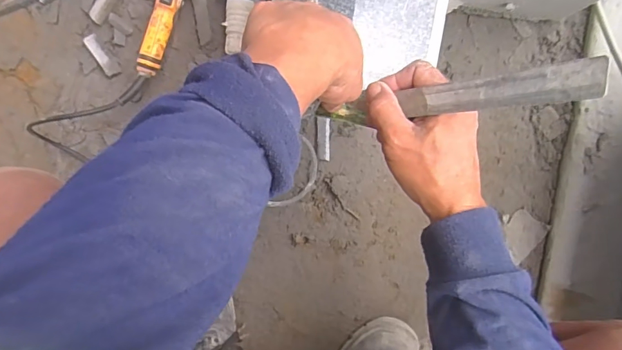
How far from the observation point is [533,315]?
30.8 cm

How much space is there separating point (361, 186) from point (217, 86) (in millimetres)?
456

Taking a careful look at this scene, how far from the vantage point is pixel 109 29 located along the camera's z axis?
0.619 meters

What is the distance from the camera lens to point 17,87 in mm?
624

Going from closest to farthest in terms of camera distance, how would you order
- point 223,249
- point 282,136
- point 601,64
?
point 223,249
point 282,136
point 601,64

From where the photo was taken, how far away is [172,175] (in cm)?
17.7

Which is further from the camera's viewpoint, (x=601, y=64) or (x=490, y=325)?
(x=490, y=325)

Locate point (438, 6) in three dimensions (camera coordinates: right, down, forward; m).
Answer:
(0.130, -0.171, 0.429)

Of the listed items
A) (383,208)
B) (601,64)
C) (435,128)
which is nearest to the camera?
(601,64)

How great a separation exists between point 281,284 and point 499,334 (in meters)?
0.408

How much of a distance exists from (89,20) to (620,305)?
0.885 meters

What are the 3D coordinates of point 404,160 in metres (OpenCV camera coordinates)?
(0.076, -0.012, 0.342)

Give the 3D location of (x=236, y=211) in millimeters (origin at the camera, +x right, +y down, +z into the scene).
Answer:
(-34, 17, 192)

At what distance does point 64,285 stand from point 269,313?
556 millimetres

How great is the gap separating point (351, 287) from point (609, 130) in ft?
1.468

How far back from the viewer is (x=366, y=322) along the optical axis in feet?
2.154

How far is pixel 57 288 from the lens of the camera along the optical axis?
0.437 ft

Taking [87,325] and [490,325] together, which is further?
[490,325]

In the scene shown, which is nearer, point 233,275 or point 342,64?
point 233,275

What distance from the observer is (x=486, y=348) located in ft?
0.968

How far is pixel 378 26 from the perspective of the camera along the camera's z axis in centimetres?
42.9

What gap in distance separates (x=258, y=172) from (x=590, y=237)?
2.007ft

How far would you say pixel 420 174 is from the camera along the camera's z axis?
33.7cm
